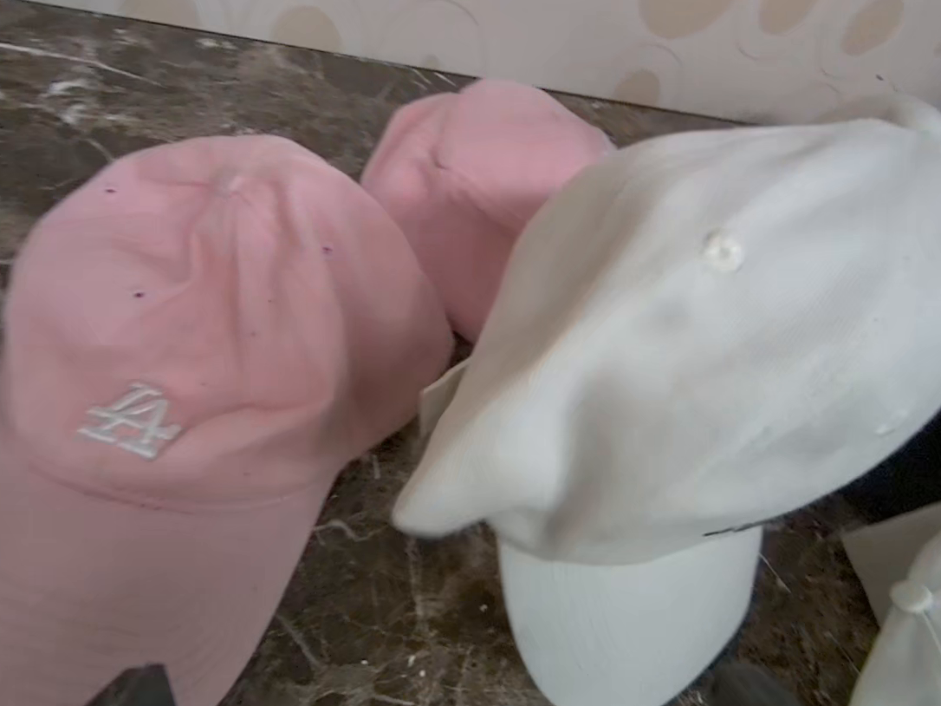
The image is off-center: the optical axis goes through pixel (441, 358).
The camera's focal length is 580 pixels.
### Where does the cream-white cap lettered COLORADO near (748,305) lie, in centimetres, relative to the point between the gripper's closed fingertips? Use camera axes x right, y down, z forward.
(6.4, -6.1, 2.5)

